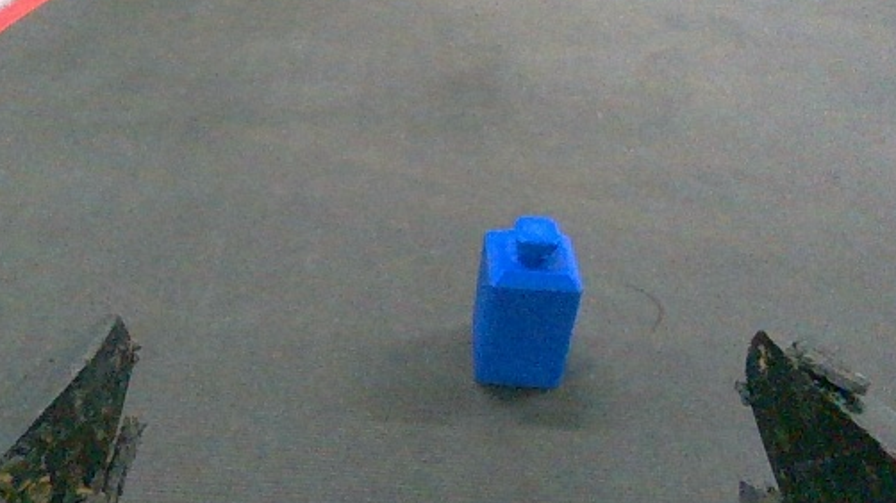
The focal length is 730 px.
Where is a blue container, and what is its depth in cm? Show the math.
Position in the image: (529, 296)
Opposite edges: (477, 296), (577, 307)
Size in the image = sqrt((577 - 477)^2 + (307 - 296)^2) = 101 px
Physical size: about 4.9 cm
Depth = focal length * physical size / size in the image = 730 * 4.9 / 101 = 35.4 cm
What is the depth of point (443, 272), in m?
0.47
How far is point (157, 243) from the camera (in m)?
0.49
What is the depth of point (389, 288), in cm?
45.7
